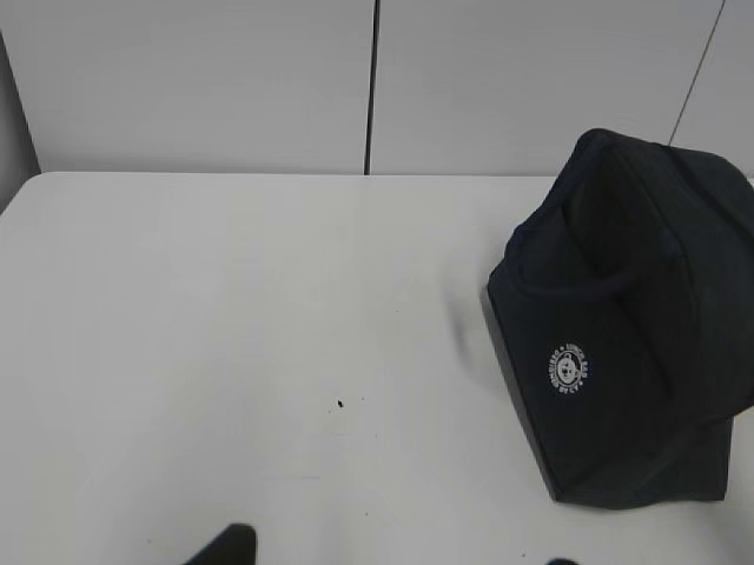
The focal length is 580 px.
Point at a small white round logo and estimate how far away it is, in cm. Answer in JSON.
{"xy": [569, 365], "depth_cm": 38.2}
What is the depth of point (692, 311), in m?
0.308
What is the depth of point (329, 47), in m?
0.599
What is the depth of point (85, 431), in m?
0.402
